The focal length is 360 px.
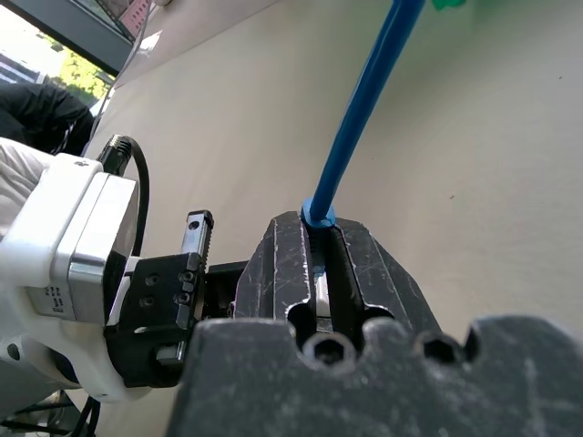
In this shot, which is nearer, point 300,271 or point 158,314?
point 300,271

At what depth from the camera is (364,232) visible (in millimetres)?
84

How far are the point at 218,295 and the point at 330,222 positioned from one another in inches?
3.81

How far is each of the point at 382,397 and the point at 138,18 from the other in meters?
0.925

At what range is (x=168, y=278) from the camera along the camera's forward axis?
0.146 m

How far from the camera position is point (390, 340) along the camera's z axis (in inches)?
2.00

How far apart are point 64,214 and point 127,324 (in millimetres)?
50

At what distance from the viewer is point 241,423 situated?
0.039m

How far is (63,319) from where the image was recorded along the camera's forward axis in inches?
4.26

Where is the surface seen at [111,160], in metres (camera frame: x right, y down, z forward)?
(-0.072, -0.024, 0.147)

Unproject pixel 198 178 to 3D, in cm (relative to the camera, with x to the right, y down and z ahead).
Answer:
(-7.4, -3.3, 30.0)

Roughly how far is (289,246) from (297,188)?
138 mm

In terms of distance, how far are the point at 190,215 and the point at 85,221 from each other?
0.078m

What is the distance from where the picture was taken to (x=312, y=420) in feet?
0.131

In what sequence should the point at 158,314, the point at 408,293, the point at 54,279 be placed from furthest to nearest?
the point at 158,314, the point at 54,279, the point at 408,293

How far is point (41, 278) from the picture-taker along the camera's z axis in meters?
0.093

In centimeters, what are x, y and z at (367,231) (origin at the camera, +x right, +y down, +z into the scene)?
(1.9, 0.3, 8.4)

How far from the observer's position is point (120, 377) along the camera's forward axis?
5.63 inches

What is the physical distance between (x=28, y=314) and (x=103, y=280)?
0.029 metres

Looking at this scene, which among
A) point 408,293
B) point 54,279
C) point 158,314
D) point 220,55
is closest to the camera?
point 408,293

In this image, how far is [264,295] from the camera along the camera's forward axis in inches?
2.56

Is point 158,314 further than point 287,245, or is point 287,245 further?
point 158,314

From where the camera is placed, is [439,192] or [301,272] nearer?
[301,272]
